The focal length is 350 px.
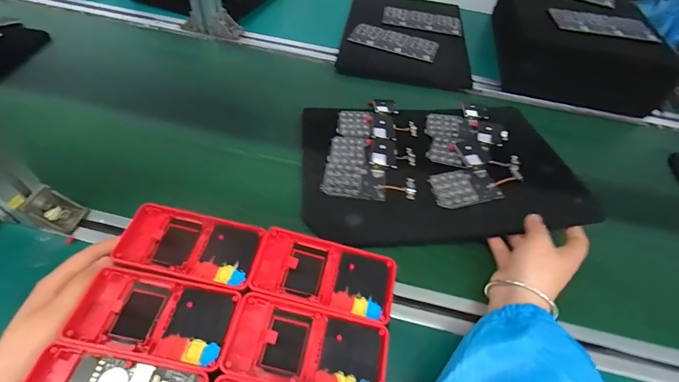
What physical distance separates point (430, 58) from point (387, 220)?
38.7cm

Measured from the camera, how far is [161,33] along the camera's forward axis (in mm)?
683

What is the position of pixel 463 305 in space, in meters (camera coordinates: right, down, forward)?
(0.134, 0.123, 0.380)

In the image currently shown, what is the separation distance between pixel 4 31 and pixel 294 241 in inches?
27.99

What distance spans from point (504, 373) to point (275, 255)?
0.203 meters

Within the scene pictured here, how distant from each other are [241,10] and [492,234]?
2.145 feet

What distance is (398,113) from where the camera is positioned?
561mm

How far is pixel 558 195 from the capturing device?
0.429 metres

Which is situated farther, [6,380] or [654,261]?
[654,261]

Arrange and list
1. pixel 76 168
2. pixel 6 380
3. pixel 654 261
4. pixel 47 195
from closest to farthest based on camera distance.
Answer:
pixel 6 380, pixel 47 195, pixel 654 261, pixel 76 168

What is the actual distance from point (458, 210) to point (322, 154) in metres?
0.193

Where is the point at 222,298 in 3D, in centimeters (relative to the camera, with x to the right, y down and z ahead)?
(-9.7, 8.8, 29.2)

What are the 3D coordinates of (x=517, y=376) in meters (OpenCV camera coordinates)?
(0.131, 0.136, 0.260)

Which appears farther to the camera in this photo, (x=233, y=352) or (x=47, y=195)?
(x=47, y=195)

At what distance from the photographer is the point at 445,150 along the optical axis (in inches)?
19.51

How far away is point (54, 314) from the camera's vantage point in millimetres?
274

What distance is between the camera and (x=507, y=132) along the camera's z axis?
1.714ft

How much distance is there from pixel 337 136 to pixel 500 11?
22.81 inches

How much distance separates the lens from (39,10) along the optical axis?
0.700 meters

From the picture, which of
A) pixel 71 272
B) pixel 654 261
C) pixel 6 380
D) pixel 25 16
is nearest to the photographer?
pixel 6 380

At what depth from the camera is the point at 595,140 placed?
1.944 feet

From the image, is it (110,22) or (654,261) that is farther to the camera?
(110,22)

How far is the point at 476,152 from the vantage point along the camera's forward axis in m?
0.485
